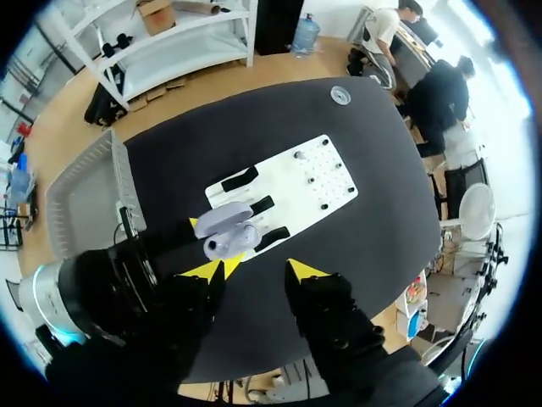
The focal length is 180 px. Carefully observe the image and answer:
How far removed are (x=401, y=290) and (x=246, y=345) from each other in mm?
456

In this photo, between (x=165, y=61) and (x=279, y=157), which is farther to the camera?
(x=165, y=61)

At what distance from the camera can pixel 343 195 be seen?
14.30 inches

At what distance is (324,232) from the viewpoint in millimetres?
352

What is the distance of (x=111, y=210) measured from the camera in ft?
1.033

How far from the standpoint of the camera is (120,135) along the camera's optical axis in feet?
3.491

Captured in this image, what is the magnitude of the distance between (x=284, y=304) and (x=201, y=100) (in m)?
1.367

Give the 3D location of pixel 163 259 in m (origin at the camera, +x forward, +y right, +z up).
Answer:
(0.313, -0.200, -0.127)

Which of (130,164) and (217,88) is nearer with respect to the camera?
(130,164)

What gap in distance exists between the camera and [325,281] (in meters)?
0.080

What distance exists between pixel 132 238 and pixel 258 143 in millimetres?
301

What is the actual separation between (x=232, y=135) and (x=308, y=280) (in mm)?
342

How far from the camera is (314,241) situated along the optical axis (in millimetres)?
347

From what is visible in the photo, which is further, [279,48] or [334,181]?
[279,48]

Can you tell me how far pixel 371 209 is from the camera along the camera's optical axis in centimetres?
37.1

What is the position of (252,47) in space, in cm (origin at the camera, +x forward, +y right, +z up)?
(105.2, -6.2, 119.2)

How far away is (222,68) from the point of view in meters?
1.219

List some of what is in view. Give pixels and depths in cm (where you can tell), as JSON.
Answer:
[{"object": "grey box", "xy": [85, 191]}, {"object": "case", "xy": [227, 230], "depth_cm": 14.4}]
